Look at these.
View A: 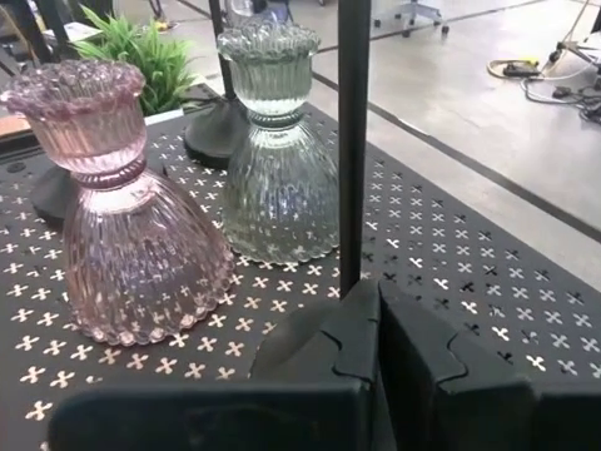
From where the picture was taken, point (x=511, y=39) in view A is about 10.9 feet away.
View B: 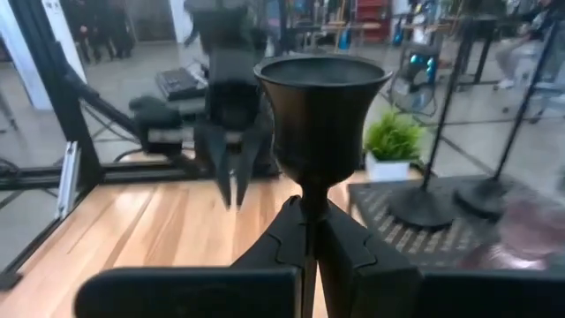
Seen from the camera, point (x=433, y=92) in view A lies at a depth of 8.5 feet.
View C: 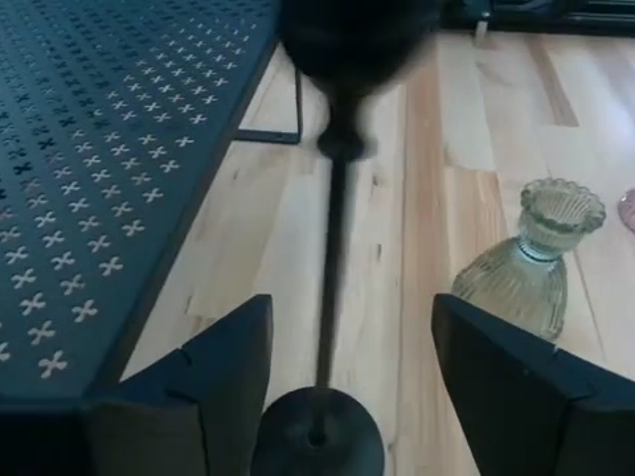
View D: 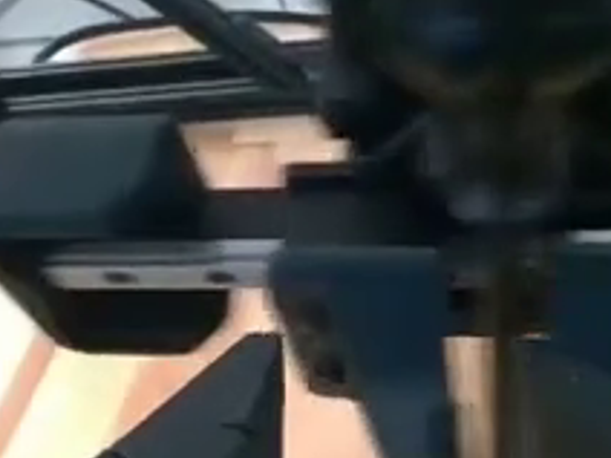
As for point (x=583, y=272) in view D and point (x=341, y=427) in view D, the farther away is point (x=341, y=427) in view D.
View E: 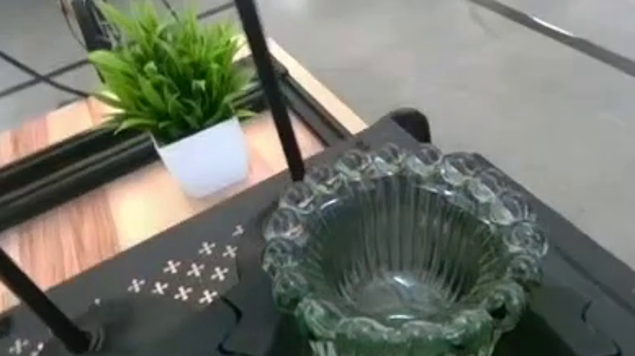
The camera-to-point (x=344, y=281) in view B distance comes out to 0.2 feet.
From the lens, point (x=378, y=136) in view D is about 0.5 feet away.
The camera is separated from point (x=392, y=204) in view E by 0.3 feet.
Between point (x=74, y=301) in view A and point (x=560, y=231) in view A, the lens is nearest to point (x=74, y=301) in view A.
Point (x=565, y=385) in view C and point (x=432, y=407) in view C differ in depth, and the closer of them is point (x=565, y=385) in view C.
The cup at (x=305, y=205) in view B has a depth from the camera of 0.3 feet.
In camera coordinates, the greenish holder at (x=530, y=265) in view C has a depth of 0.8 feet.
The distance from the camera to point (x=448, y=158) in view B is 7.8 feet.
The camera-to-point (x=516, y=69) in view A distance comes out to 9.2 feet.
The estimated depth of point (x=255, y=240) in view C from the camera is 1.1 feet.
